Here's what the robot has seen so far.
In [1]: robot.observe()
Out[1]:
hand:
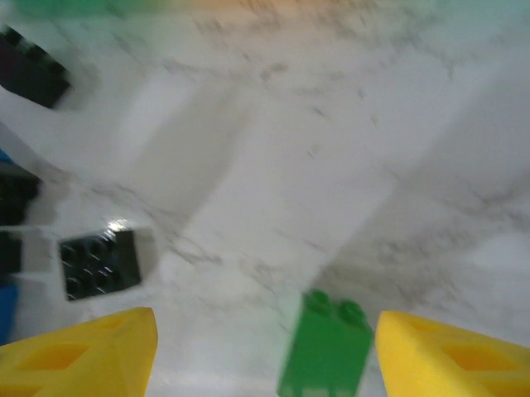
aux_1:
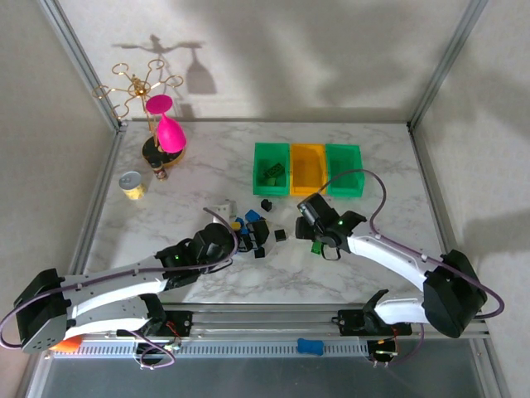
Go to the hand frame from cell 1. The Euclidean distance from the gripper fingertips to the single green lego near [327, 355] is 0.056 m.
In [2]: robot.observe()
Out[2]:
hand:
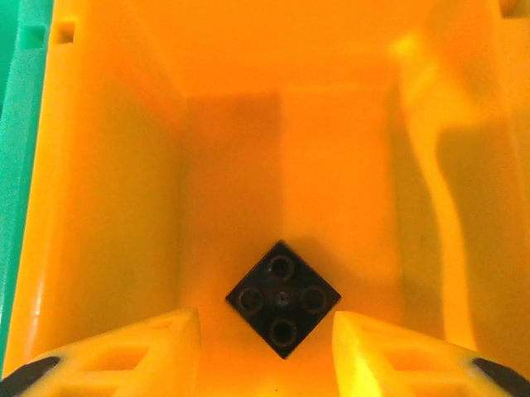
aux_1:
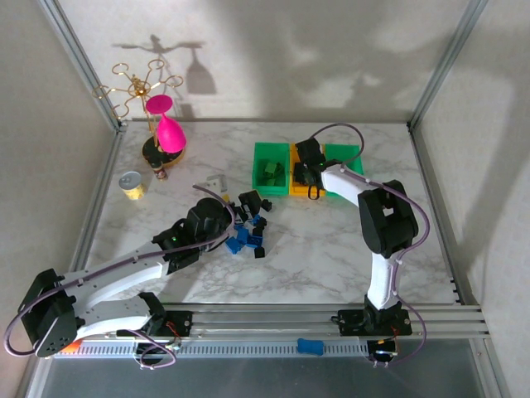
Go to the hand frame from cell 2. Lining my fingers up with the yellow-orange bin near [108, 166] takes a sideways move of 0.046 m to the left.
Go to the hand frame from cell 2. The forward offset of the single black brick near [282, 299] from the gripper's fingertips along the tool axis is 0.026 m.
